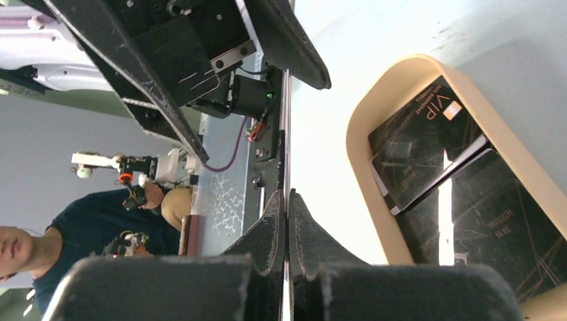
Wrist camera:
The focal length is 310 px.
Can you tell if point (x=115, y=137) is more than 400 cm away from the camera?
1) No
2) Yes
1
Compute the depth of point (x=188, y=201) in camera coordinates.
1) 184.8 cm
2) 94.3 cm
2
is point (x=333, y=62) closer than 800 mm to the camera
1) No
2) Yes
2
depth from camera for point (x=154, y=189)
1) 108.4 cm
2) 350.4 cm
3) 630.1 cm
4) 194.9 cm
1
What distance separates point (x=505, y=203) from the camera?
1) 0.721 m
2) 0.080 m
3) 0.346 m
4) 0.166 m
4
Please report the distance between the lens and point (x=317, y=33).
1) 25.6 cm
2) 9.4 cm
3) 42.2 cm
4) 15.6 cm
3
